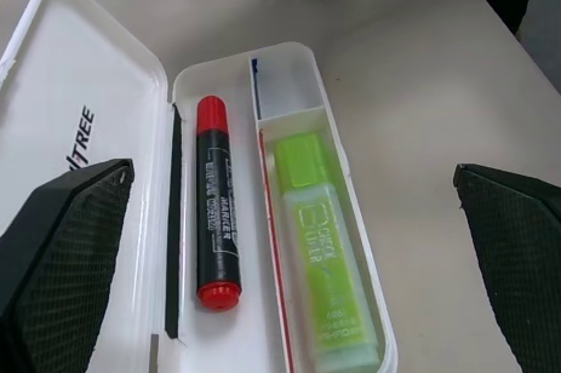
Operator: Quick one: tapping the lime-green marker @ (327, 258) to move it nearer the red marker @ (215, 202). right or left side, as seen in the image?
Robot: right
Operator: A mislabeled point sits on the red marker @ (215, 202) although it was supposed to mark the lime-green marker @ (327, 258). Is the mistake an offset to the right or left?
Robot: left
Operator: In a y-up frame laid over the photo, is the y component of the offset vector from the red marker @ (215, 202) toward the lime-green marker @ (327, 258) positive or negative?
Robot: negative
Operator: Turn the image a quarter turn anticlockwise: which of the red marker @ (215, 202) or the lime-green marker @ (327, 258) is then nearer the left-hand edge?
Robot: the red marker
